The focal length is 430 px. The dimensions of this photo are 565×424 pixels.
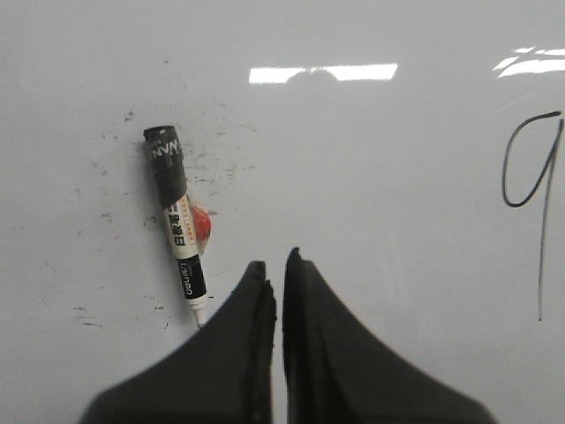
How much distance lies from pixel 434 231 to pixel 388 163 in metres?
0.065

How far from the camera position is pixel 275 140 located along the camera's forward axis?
0.968 feet

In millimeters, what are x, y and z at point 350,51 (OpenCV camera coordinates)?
(45, -93, 288)

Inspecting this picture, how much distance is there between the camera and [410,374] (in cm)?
6.7

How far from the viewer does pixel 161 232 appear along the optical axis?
296 mm

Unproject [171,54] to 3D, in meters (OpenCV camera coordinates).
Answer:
(-0.070, -0.087, 0.273)

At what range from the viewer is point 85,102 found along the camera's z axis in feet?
0.894

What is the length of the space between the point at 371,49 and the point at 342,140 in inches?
2.46

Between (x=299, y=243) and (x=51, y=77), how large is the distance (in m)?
0.193

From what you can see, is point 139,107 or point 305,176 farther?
point 305,176

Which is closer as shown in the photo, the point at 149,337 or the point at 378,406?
the point at 378,406

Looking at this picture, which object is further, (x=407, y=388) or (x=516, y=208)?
(x=516, y=208)

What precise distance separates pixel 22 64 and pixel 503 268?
0.365 metres

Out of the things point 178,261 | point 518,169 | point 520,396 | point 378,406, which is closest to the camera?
point 378,406

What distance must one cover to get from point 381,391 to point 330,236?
0.842ft

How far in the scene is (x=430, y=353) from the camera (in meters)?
0.349

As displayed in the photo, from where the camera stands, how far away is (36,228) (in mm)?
284

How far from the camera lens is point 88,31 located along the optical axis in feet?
0.865

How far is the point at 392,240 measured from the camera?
1.062ft

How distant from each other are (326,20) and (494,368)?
0.305 meters

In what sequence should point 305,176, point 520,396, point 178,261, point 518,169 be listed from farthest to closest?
point 520,396
point 518,169
point 305,176
point 178,261

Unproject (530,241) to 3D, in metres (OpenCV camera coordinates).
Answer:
(0.191, 0.038, 0.338)

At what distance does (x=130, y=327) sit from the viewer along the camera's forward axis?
0.308 meters
